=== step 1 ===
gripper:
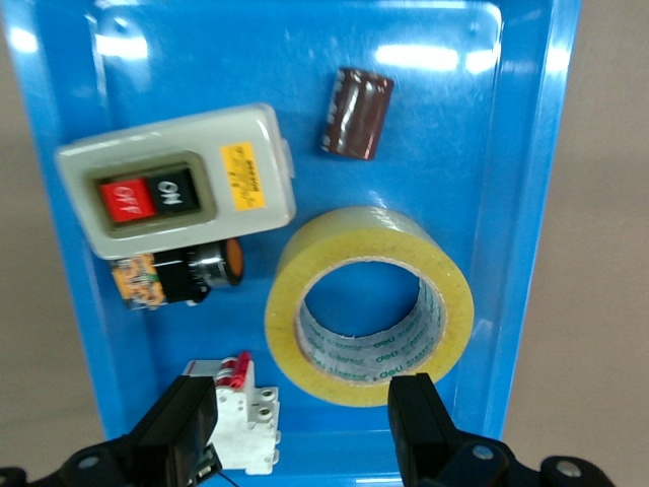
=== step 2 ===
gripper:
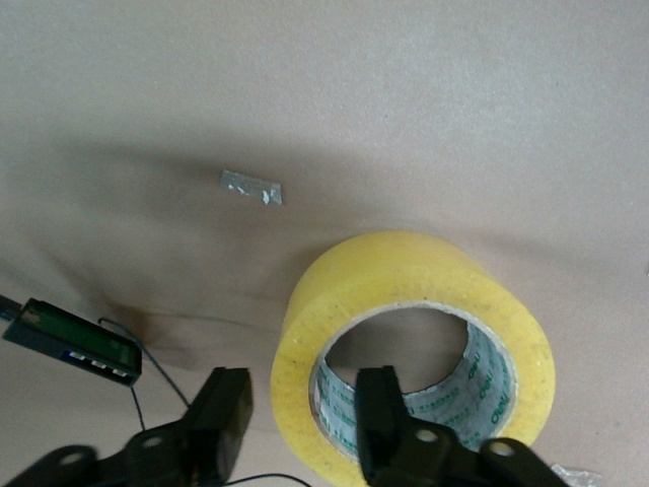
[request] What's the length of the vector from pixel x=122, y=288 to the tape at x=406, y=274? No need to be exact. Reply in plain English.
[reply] Best guess: 143 mm.
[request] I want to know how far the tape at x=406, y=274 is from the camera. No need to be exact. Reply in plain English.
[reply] The depth is 129 mm.
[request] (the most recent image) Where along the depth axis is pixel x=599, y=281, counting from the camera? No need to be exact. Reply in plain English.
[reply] Approximately 192 mm.
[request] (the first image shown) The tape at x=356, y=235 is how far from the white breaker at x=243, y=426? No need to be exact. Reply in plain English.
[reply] 146 mm or so.
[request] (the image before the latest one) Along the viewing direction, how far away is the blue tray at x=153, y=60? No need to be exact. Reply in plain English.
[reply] 207 mm from the camera.
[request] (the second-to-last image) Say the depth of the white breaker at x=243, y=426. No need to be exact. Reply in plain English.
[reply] I'd say 247 mm.
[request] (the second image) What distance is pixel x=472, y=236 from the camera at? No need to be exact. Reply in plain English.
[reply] That's 186 mm.
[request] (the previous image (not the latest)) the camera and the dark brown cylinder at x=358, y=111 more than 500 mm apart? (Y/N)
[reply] N
